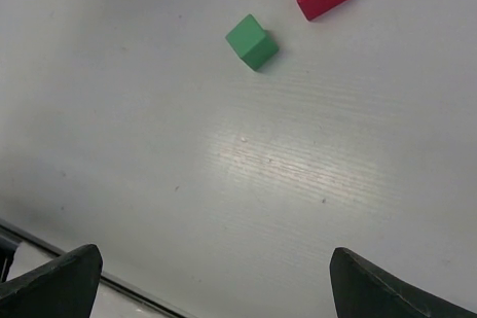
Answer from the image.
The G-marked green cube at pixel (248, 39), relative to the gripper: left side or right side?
Right!
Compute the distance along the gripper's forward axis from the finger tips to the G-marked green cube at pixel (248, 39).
Around 24.7 centimetres forward.
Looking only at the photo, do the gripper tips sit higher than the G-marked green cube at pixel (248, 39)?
No.
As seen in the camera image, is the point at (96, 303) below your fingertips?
Yes.
